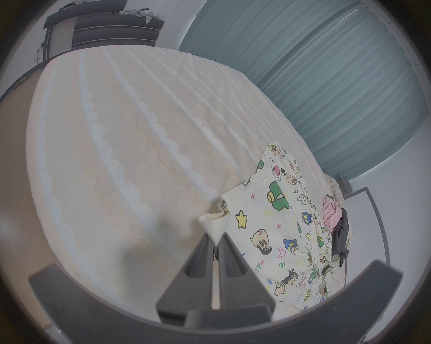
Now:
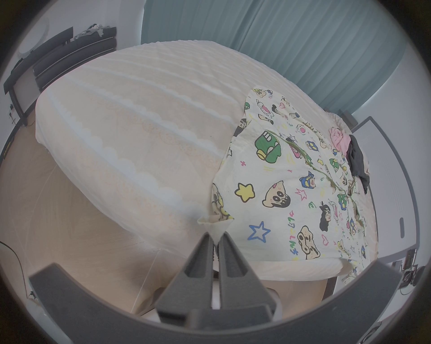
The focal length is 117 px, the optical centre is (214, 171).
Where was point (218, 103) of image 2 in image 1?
[210, 164]
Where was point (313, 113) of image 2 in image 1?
[313, 178]
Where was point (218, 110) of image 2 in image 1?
[206, 176]
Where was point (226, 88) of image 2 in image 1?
[231, 140]
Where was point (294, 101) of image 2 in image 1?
[299, 163]
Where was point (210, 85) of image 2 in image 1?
[213, 132]
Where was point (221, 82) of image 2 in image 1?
[229, 129]
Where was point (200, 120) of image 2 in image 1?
[175, 190]
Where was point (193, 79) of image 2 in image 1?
[197, 116]
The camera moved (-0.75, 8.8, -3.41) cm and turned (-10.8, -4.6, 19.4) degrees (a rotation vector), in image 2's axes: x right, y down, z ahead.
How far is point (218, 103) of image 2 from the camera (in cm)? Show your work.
Same point in image 1: (210, 164)
Lens distortion: too large to triangulate
Depth ≈ 20.6 cm
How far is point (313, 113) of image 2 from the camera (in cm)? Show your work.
Same point in image 1: (313, 178)
Lens distortion: too large to triangulate
Depth ≈ 51.1 cm
